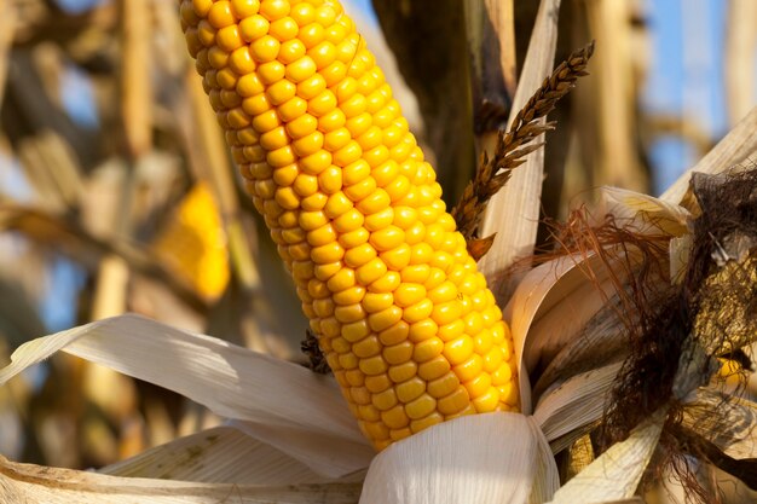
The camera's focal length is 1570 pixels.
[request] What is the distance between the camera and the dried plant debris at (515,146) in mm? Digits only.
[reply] 410
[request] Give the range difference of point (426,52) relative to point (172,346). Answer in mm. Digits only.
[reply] 114
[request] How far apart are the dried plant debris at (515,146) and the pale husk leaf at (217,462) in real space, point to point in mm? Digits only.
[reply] 128
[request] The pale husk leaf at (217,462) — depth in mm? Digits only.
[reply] 454
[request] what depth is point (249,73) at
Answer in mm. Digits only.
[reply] 385
